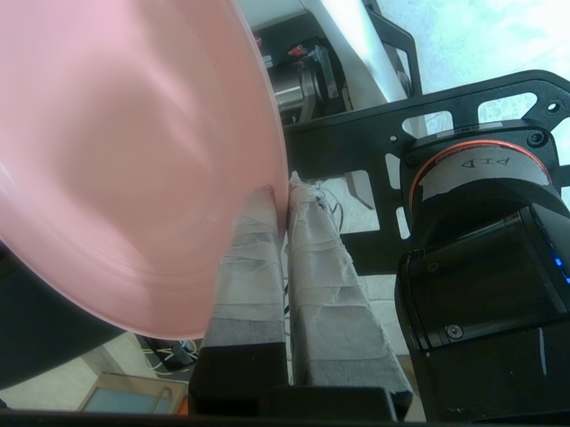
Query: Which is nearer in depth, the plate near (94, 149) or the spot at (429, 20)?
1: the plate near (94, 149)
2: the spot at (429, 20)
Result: 1
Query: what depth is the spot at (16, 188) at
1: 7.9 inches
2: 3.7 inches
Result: 1
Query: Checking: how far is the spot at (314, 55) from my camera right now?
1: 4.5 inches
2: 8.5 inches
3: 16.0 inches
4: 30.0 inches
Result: 4
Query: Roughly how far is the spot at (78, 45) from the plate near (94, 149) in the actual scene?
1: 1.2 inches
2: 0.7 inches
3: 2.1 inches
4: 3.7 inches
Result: 3
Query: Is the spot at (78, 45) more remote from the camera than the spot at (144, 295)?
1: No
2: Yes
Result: 1
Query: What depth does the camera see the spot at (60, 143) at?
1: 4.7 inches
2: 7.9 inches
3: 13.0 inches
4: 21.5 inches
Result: 2
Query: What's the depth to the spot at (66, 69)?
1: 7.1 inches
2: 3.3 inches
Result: 1
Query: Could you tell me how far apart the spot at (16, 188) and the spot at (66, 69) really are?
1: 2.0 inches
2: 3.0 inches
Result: 2
